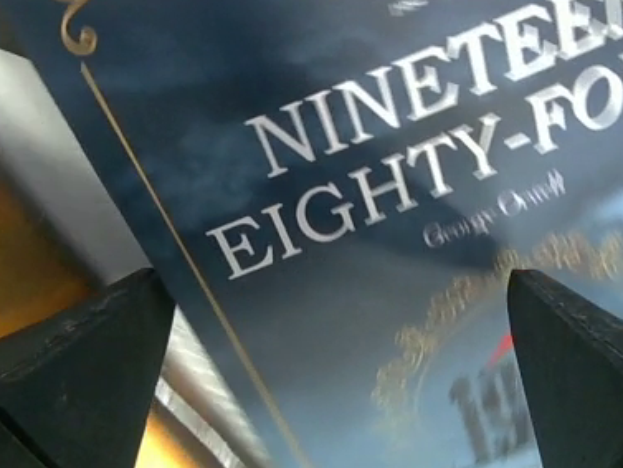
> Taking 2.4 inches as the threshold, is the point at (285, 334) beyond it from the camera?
yes
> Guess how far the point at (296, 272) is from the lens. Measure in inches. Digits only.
5.5
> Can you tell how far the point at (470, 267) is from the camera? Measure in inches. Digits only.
5.9
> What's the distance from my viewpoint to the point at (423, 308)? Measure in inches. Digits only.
6.0
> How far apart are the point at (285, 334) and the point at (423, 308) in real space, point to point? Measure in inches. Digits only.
1.3
